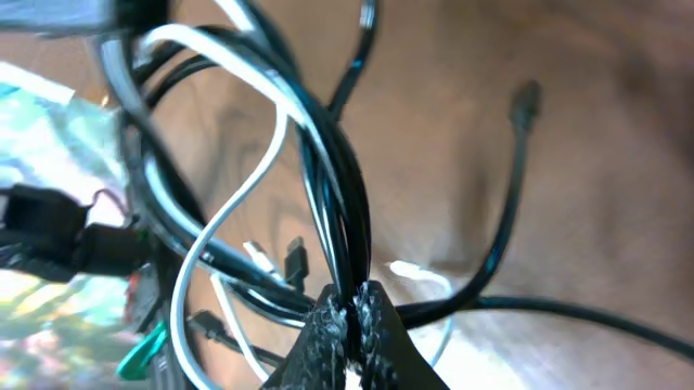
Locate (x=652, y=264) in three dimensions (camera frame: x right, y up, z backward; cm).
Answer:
(12.8, -3.0, -14.4)

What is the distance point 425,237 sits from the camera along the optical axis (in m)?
0.22

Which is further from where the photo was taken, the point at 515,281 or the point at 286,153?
the point at 286,153

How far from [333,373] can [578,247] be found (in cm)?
14.9

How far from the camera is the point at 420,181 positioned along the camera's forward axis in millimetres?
231

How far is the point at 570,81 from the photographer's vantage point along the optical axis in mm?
185

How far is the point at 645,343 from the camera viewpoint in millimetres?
139

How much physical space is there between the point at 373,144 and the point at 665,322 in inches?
7.44

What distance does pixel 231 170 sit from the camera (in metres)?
0.41

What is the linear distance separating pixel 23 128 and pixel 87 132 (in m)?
0.12

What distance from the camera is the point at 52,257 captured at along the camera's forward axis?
1.194 feet

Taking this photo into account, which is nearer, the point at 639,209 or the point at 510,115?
the point at 639,209

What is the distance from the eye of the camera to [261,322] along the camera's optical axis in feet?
0.98

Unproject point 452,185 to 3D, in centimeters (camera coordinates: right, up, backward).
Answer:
(6.7, 0.5, -21.5)

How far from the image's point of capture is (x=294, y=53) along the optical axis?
1.273 feet

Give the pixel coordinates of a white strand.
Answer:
(244,195)

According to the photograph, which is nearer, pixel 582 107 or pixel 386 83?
pixel 582 107

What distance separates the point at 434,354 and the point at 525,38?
0.19 metres
